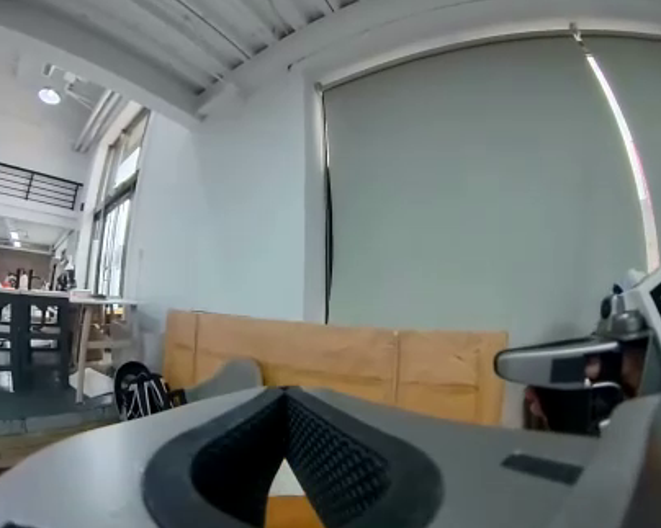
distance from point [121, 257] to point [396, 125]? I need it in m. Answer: 4.07 m
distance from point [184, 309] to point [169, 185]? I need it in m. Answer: 1.24 m
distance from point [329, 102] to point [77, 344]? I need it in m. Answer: 3.22 m
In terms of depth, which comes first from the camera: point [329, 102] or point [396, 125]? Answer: point [396, 125]
